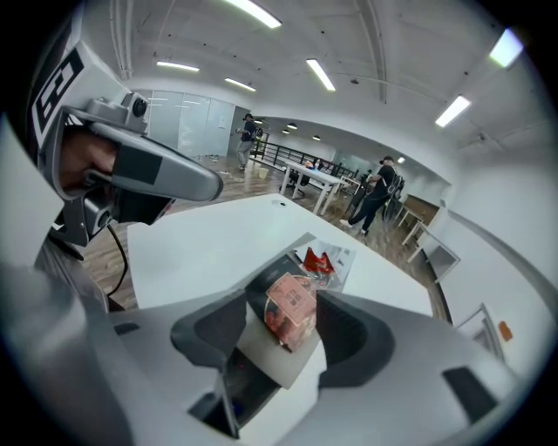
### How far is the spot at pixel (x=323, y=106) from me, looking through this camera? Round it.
It's roughly 3.2 m from the lens.

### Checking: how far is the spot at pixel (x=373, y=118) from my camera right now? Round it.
Its depth is about 2.6 m.

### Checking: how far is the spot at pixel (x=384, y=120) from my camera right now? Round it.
2.5 m.

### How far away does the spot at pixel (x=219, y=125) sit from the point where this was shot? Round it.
Estimated at 4.1 m.

